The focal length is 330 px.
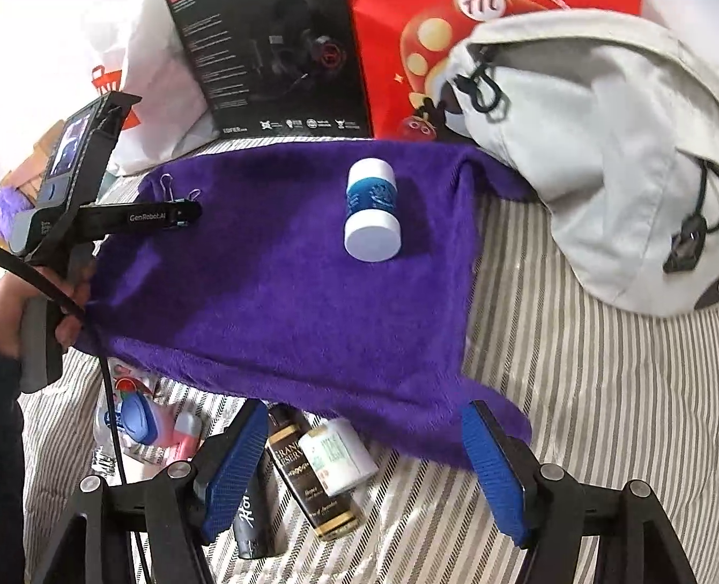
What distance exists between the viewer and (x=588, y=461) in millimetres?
133

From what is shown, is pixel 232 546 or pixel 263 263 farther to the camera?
pixel 263 263

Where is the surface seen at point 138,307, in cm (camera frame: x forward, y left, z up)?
(24.2, 19.4, -1.0)

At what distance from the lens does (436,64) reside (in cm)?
21.1

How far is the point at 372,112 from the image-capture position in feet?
0.949

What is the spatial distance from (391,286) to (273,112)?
26.4cm

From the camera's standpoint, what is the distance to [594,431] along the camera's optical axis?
141 mm

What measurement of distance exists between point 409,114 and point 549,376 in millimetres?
239

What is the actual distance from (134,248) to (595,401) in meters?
0.411

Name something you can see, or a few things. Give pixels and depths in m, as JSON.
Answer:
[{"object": "striped bed", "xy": [601, 410], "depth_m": 0.147}]

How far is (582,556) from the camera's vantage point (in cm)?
10.2

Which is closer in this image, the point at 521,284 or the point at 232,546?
the point at 232,546

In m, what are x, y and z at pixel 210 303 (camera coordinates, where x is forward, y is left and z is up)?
(0.230, 0.112, -0.007)

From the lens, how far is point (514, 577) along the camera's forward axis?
10.6 cm

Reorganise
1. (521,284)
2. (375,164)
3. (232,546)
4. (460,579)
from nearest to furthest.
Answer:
(460,579) → (232,546) → (521,284) → (375,164)

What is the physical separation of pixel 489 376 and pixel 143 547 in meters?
0.254

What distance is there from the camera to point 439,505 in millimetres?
138

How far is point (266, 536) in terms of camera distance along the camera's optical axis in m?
0.134
